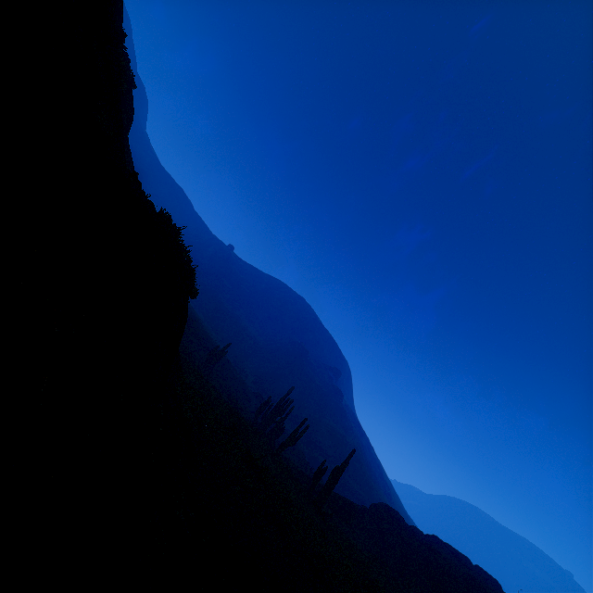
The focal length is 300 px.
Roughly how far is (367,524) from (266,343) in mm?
55196

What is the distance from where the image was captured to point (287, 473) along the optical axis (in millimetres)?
18906

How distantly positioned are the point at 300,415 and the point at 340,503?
1489 inches

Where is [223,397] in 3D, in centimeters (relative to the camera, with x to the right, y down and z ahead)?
(-655, 914, 2672)

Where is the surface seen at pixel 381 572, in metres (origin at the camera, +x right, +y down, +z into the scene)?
(4.83, 15.70, 16.89)

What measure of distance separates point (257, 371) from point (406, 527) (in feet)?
140

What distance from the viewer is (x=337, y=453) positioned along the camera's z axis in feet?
184

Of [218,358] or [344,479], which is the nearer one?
[218,358]

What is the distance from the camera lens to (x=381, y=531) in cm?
2459

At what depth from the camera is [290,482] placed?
55.9ft

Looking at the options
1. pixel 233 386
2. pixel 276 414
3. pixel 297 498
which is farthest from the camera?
pixel 233 386

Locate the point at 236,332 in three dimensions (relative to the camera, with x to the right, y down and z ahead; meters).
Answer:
(-14.17, 8.46, 70.31)

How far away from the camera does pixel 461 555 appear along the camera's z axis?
25.1 meters

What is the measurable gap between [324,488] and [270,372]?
50.2 metres

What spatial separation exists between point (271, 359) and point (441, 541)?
162ft

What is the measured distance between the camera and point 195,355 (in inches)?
1454

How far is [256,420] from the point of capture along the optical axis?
3045 centimetres

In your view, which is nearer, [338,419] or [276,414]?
[276,414]

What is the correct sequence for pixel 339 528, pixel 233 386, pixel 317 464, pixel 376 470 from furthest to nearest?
1. pixel 376 470
2. pixel 317 464
3. pixel 233 386
4. pixel 339 528

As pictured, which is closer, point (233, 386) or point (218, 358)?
point (218, 358)

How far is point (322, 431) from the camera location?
58875mm

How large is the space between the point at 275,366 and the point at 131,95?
203 ft

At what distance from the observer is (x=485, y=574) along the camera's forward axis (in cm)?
2370
